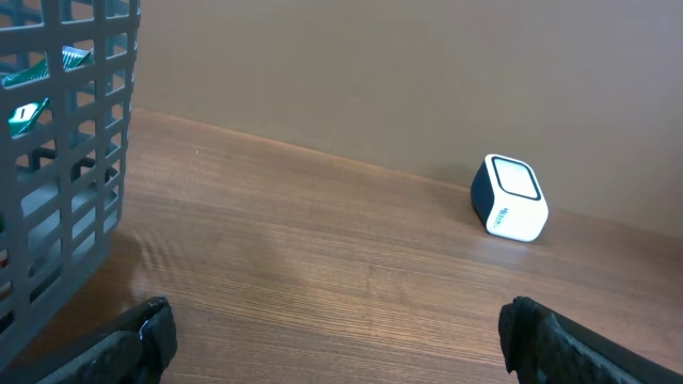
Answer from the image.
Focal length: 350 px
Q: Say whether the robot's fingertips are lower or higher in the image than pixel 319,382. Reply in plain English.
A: The robot's fingertips are higher in the image.
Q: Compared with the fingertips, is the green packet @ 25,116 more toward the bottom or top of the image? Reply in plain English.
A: The green packet @ 25,116 is closer to the top edge than the fingertips.
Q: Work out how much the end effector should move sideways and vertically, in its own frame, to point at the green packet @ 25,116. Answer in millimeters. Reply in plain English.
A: Shift 146 mm to the left and 34 mm up.
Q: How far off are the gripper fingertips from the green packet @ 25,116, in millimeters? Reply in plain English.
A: roughly 172 mm
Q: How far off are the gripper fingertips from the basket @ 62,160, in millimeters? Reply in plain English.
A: roughly 184 mm
